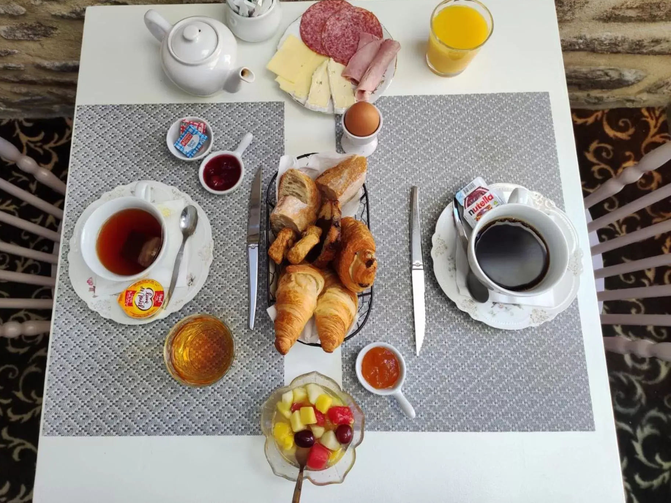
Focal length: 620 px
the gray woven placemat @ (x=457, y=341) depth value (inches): 30.9
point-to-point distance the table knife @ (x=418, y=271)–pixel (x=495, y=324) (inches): 4.6
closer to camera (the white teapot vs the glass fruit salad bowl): glass fruit salad bowl
